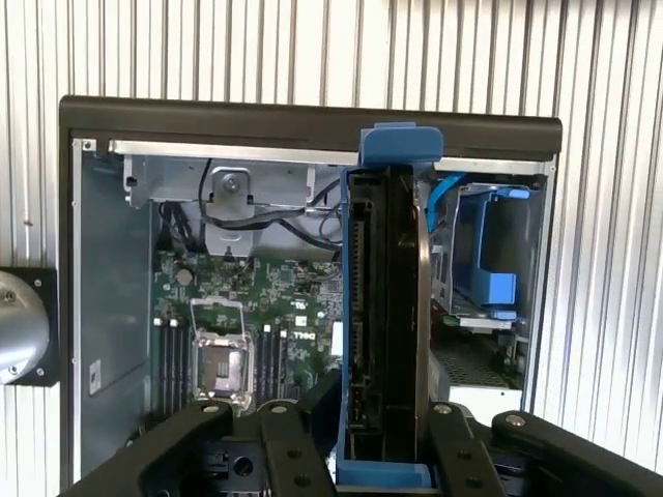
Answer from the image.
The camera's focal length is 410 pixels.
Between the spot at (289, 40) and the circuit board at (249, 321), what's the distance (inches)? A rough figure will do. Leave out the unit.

14

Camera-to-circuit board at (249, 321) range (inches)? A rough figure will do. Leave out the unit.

20

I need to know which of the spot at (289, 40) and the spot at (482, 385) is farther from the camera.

spot at (289, 40)

